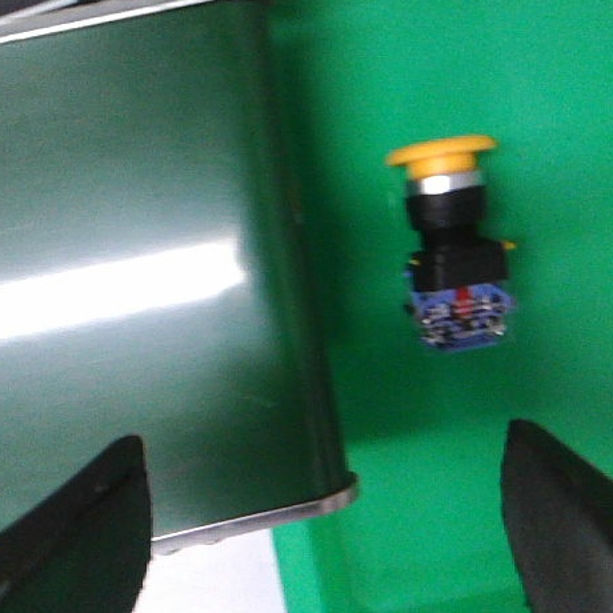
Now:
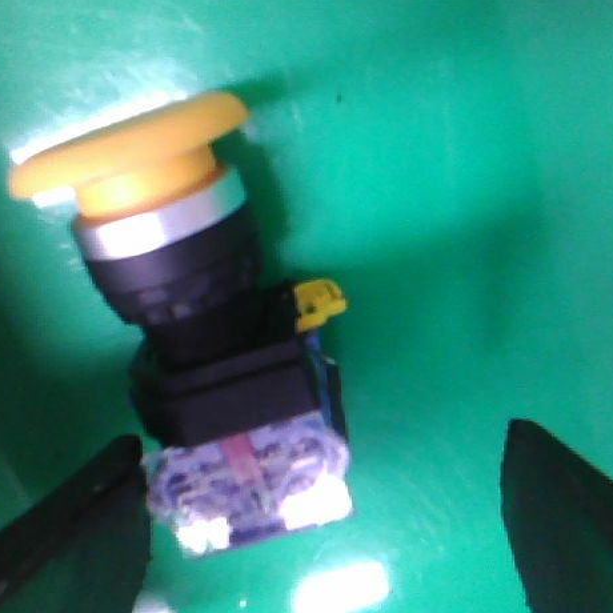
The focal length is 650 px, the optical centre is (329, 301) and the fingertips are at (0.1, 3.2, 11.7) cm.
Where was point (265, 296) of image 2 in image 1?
[482, 238]
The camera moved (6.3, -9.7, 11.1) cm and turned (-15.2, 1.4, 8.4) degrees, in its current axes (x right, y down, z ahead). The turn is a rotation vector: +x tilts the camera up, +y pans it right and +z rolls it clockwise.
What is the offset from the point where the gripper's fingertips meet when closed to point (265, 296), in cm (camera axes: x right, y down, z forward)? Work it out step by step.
Same point in image 1: (482, 238)
Lens distortion: small
Corrected for the turn = (482, 238) rotated by (15.2, -1.4, -8.4) degrees = (450, 34)
Disparity in y = 34 - 296 = -262 px
Pixels from centre = 34 - 301 = -267 px
Depth = (focal length × move down - pixels from centre × move ahead) / disparity = (650 × (-9.7) - (-267) × 11.1) / (-262) = (-6305 - (-2963.7)) / (-262) = -3341.3 / (-262) = 12.8 cm
Right of the camera = (x - centre x) × depth / focal length = (265 - 329) × 12.8 / 650 = -1.3 cm
Down from the camera = (y - centre y) × depth / focal length = (296 - 301) × 12.8 / 650 = -0.1 cm
From the fingertips = (right, down, depth) - fingertips = (-1.3, -0.1, 12.8) - (0.1, 3.2, 11.7) = (-1.4, -3.3, 1.1) cm
Would the fingertips close on that exact spot? no
